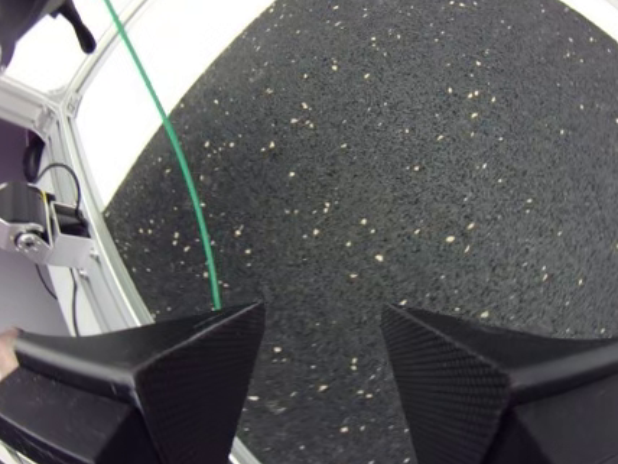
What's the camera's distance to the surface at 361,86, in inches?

11.2

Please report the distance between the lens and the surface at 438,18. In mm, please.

263

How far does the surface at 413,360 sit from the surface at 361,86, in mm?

261

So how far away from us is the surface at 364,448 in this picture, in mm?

241

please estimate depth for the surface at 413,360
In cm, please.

9.6

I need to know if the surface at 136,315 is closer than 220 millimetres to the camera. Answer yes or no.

no

